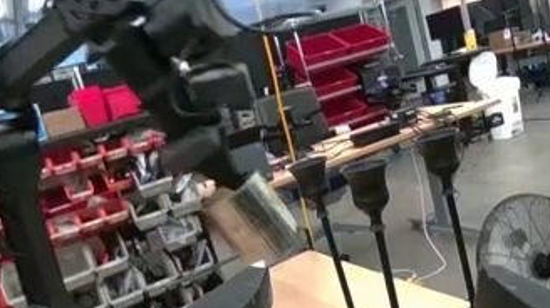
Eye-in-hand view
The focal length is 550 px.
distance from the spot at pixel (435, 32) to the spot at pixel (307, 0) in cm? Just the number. 123
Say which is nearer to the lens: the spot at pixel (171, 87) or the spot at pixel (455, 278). spot at pixel (171, 87)
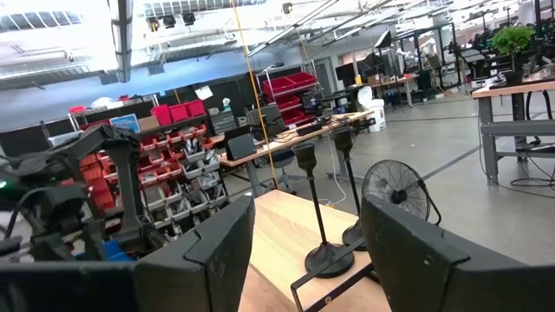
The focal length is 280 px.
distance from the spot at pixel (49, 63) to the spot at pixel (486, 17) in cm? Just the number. 687
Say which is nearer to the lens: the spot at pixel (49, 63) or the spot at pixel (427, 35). spot at pixel (49, 63)
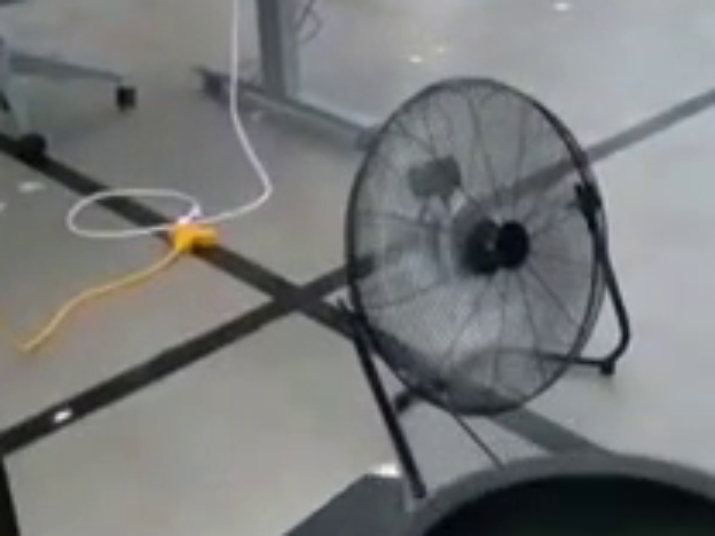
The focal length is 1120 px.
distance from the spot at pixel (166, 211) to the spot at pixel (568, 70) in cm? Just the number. 140
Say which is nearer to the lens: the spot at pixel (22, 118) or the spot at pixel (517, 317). spot at pixel (517, 317)
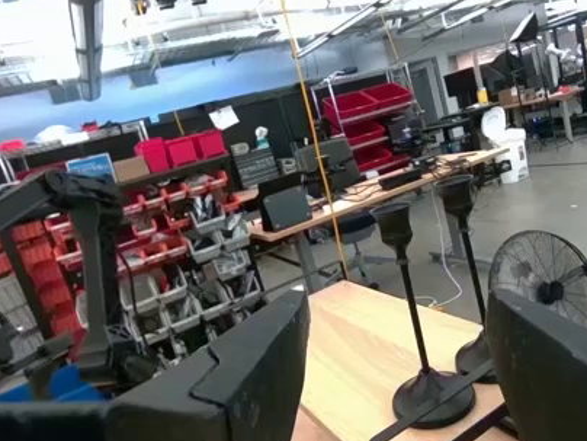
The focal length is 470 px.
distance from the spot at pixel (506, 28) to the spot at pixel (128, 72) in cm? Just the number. 413
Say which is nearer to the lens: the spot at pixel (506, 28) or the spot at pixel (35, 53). spot at pixel (35, 53)
